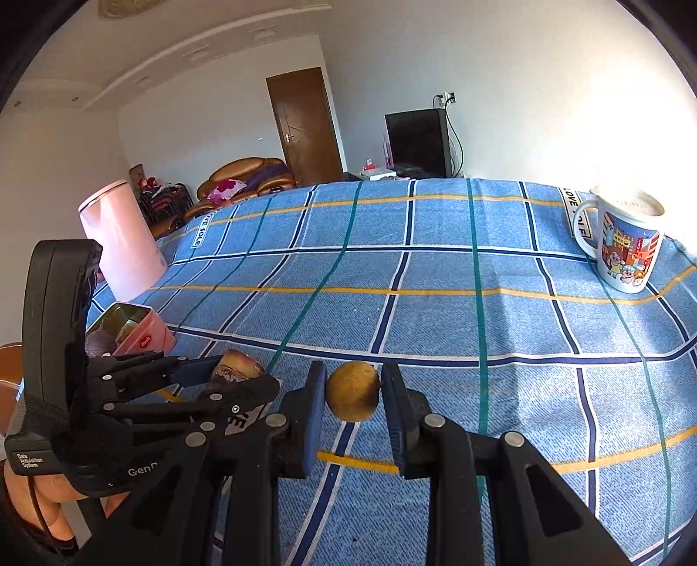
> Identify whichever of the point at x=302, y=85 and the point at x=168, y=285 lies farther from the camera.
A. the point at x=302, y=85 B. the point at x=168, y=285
A.
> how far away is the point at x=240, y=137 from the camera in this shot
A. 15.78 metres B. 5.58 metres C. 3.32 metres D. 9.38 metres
C.
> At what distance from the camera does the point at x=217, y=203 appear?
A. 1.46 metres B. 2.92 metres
B.
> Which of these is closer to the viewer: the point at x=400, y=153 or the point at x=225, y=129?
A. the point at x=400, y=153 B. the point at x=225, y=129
A.
